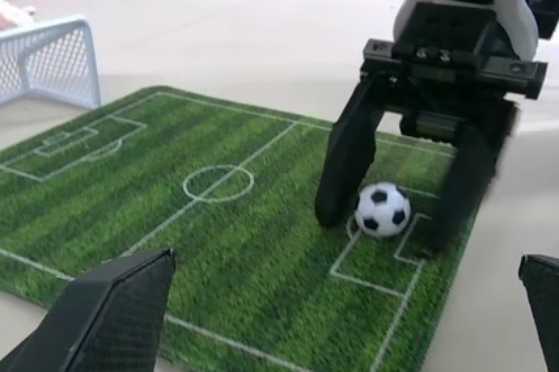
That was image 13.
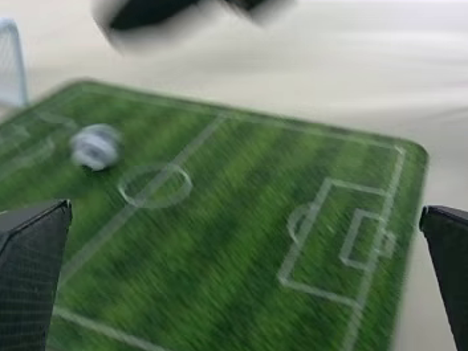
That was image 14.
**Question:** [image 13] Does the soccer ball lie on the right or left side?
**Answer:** right

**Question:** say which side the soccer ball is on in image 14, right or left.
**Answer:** left

